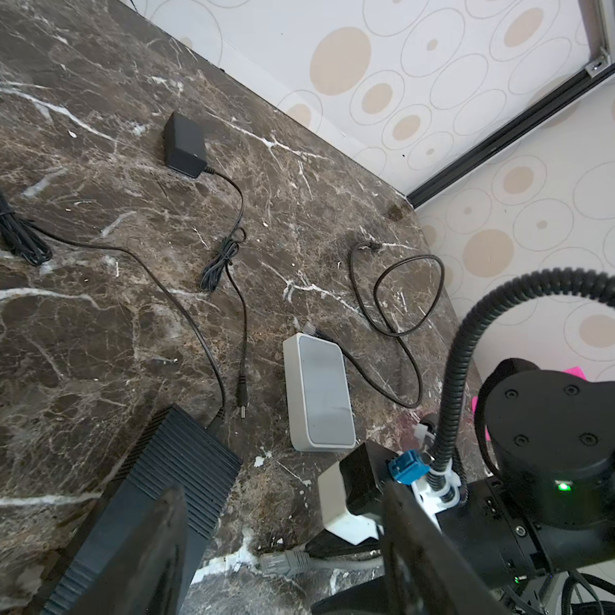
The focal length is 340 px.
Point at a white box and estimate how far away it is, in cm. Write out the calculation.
Pixel: (321, 393)
Endpoints: (314, 337), (324, 451)
Size in the image = sqrt((324 - 314)^2 + (451 - 337)^2) = 114 px
Actual size ≈ 10.5 cm
Distance = focal length * actual size / size in the image = 340 * 10.5 / 114 = 31.3 cm
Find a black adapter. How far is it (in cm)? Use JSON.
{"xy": [184, 146], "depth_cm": 33.7}
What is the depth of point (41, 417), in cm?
20.1
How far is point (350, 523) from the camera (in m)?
0.190
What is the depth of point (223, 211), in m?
0.379
